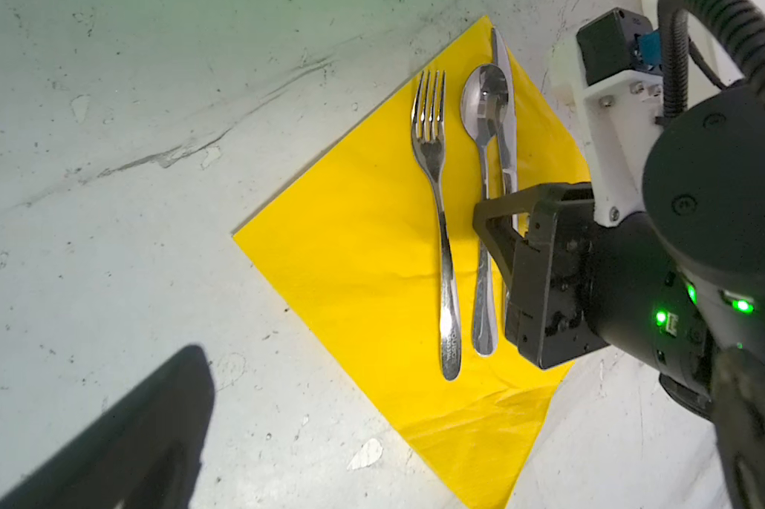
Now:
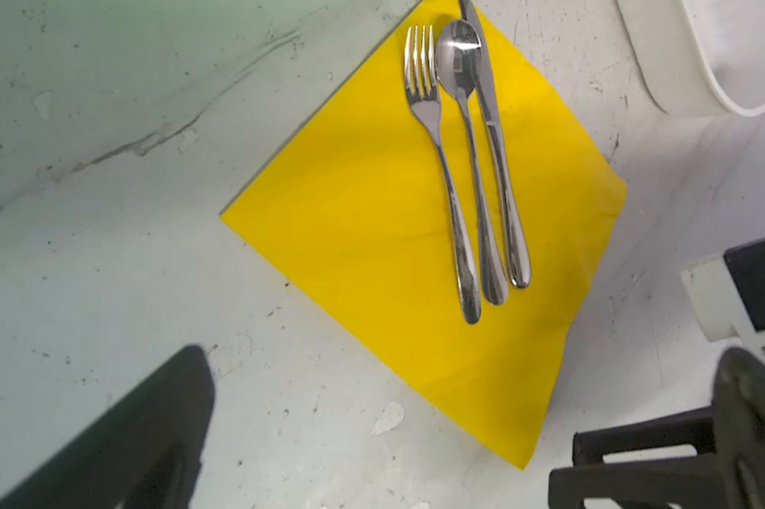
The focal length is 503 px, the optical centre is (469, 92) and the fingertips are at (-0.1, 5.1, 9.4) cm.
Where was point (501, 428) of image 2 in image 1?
[474, 481]
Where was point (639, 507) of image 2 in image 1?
out of view
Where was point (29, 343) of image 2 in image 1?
[38, 338]
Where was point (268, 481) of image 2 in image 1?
[243, 502]
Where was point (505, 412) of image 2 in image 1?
[479, 466]
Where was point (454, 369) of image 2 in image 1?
[434, 414]
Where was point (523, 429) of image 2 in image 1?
[495, 485]
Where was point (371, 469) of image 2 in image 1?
[343, 502]
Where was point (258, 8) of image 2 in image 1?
[294, 32]
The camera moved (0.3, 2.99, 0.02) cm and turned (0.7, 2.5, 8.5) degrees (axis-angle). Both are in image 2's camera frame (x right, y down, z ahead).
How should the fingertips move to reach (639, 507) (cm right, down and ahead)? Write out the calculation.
Match in image 1: out of view, so can't triangulate
Estimated depth ≈ 23.8 cm
Right of the camera ≈ 8.1 cm
Down from the camera ≈ 18.5 cm
Offset = (right, down, depth) - fingertips = (8.1, 18.5, 23.8) - (-0.1, 5.1, 9.4) = (8.2, 13.4, 14.4) cm
Would the fingertips close on that exact spot? no
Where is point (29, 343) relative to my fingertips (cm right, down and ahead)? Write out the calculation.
Match in image 1: (38, 338)
Lens distortion: small
Corrected for the turn = (38, 338) rotated by (-0.7, -2.5, -8.5) degrees = (40, 421)
Shift in y = 421 - 343 = 78 px
Pixels from centre = 421 - 92 = 329 px
Depth = (focal length * move down - pixels from centre * move ahead) / shift = (503 * 2.99 - 329 * 0.02) / 78 = (1503.97 - 6.58) / 78 = 1497.39 / 78 = 19.2 cm
Right of the camera ≈ -16.8 cm
Down from the camera ≈ 9.0 cm
Offset = (right, down, depth) - fingertips = (-16.8, 9.0, 19.2) - (-0.1, 5.1, 9.4) = (-16.7, 3.9, 9.8) cm
Would the fingertips close on that exact spot? no
